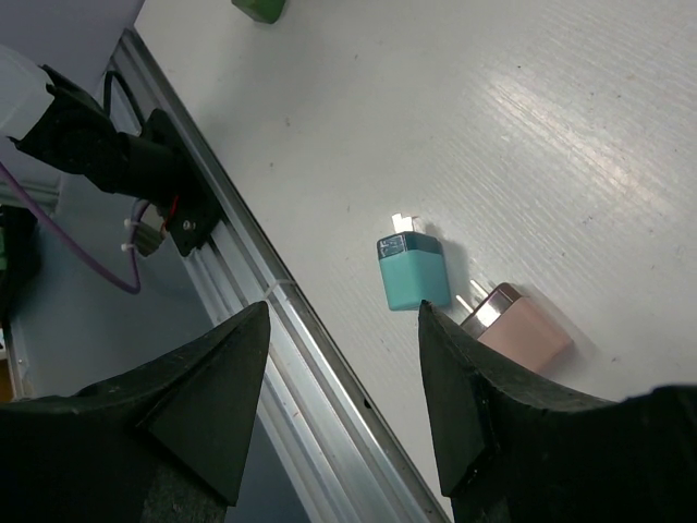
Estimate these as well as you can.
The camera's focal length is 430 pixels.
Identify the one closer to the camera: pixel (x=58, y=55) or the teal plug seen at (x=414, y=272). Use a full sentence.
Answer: Between pixel (x=58, y=55) and the teal plug seen at (x=414, y=272), the lens is nearest to the teal plug seen at (x=414, y=272).
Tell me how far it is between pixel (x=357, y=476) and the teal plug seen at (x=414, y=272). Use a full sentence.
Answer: The teal plug seen at (x=414, y=272) lies at a distance from pixel (x=357, y=476) of about 15.8 cm.
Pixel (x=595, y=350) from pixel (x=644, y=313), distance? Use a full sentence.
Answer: Taking depth into account, pixel (x=595, y=350) and pixel (x=644, y=313) are 3.0 cm apart.
